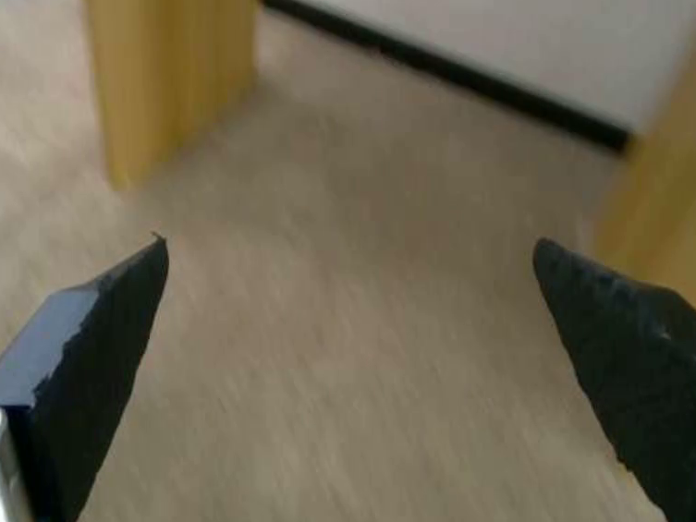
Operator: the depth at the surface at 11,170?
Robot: around 608mm
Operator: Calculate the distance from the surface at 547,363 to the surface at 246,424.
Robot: around 404mm
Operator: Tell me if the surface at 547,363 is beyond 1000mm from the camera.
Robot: nope
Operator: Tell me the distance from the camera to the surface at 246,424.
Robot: around 477mm
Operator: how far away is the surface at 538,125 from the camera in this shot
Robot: around 1008mm
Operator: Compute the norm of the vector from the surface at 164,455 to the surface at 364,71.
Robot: around 750mm
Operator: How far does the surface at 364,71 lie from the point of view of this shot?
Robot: around 988mm
